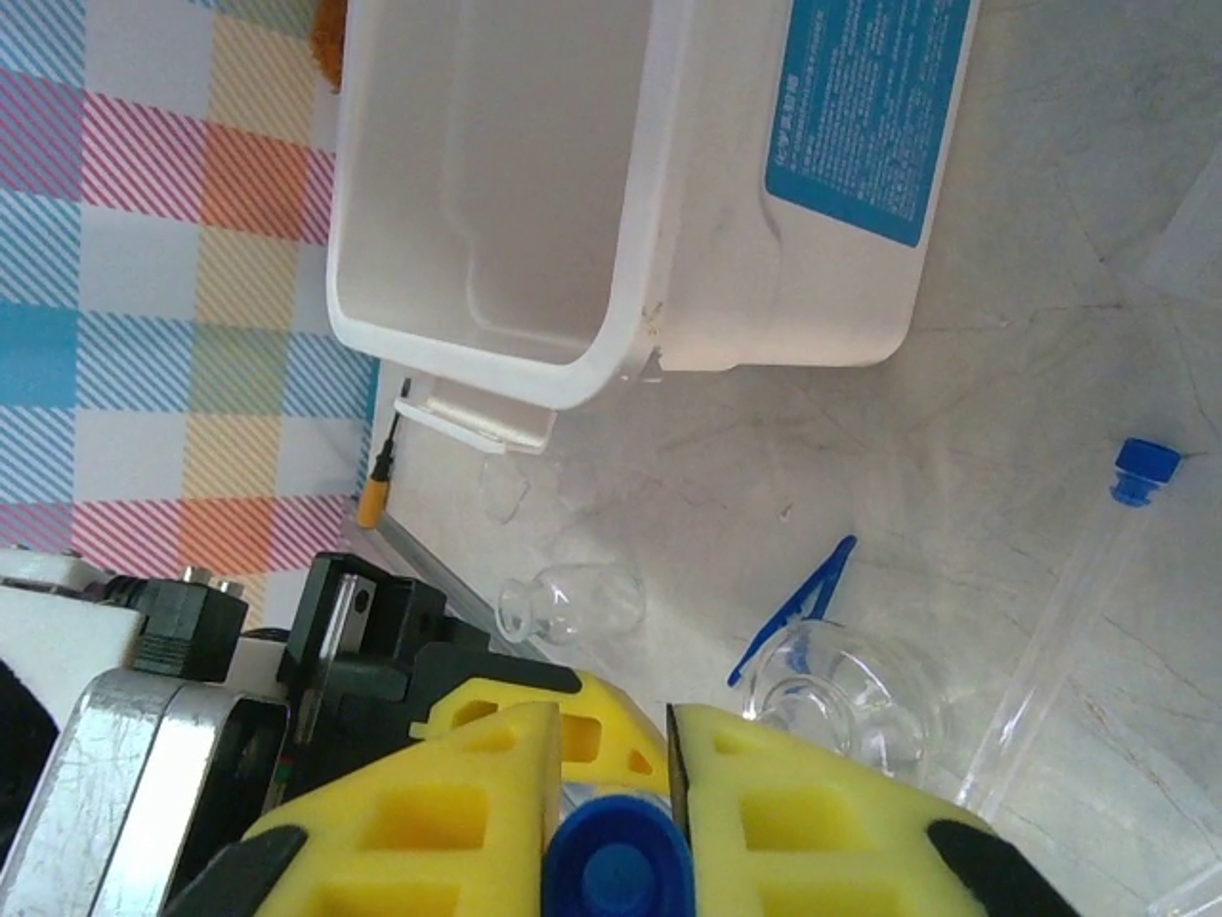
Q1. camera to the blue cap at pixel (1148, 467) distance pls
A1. 23.5 centimeters

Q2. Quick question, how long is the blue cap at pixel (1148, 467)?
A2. 2.2 centimeters

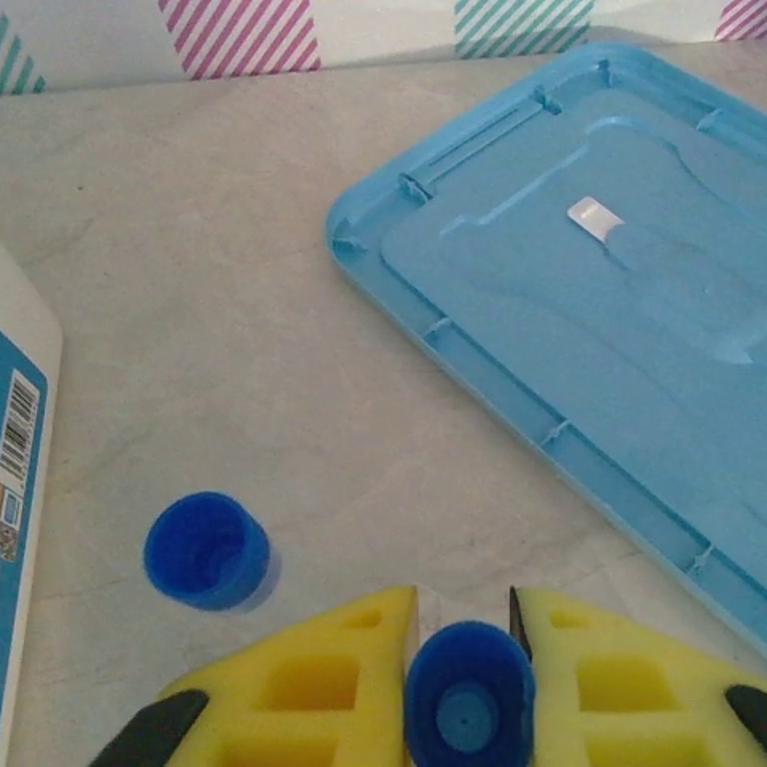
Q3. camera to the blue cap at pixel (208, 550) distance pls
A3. 9.1 centimeters

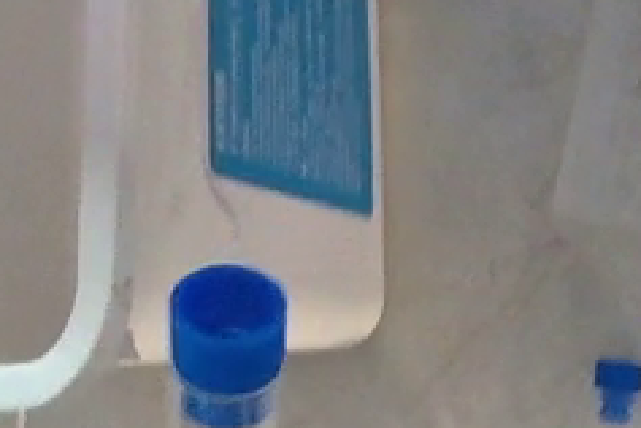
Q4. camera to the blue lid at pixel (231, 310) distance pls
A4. 13.6 centimeters

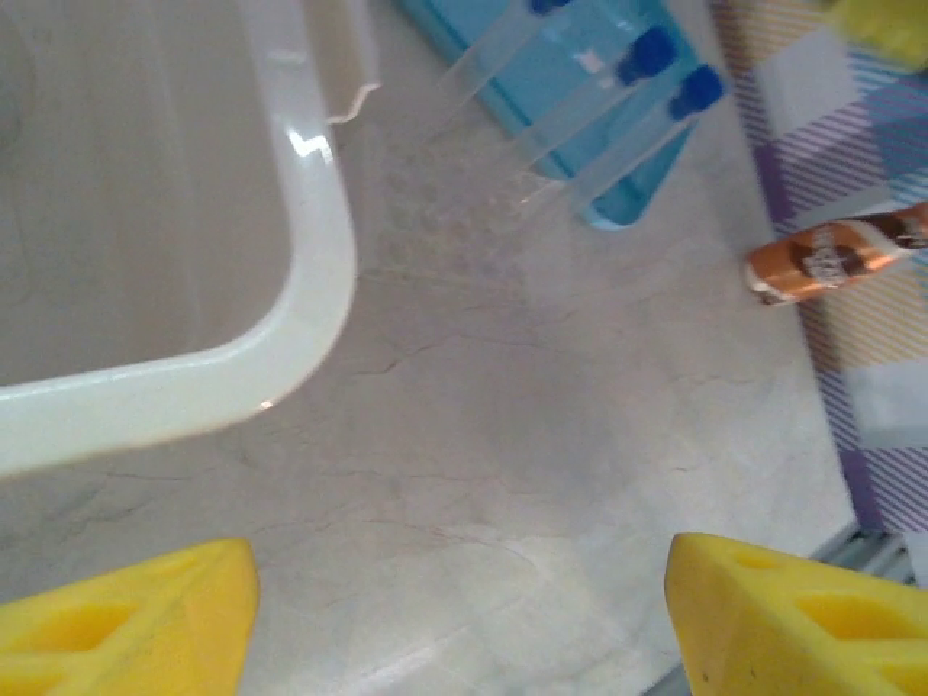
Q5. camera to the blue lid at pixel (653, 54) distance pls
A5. 20.6 centimeters

